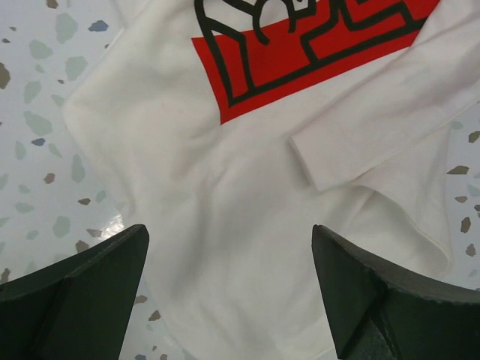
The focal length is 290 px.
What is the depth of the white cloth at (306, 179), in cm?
24.7
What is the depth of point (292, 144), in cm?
24.4
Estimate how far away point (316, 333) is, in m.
0.256
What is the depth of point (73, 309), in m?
0.082
